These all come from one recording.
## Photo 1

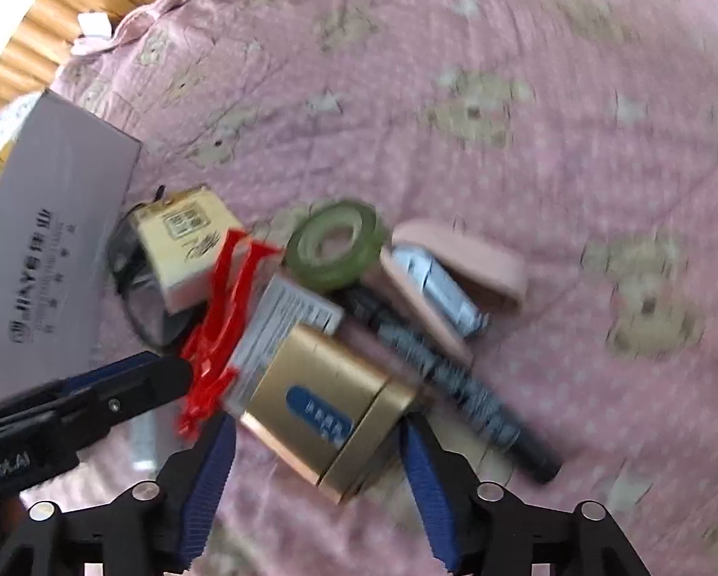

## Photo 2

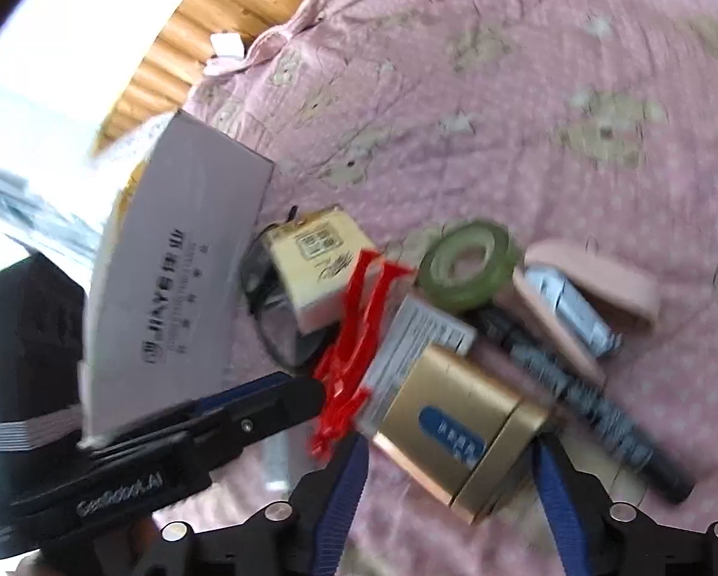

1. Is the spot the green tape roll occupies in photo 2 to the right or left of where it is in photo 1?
Right.
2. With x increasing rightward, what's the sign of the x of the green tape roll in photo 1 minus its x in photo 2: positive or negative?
Negative.
